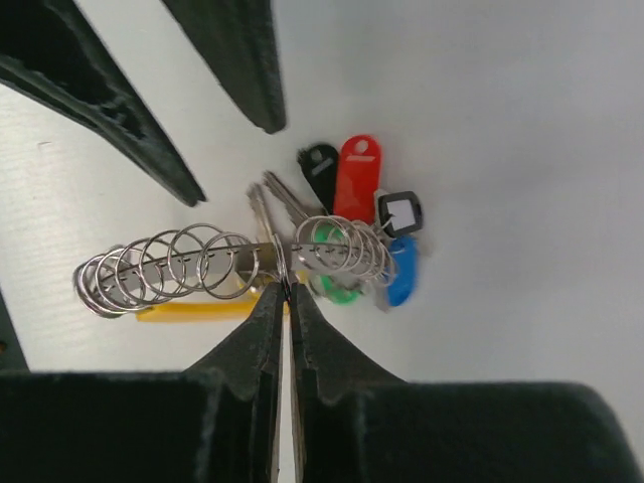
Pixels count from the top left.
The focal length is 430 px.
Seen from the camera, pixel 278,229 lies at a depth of 23 cm.
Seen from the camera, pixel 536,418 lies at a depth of 3 cm.
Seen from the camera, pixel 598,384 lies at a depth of 32 cm.
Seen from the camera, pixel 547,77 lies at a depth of 25 cm.
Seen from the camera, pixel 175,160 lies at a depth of 9 cm.
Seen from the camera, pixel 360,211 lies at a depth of 23 cm.
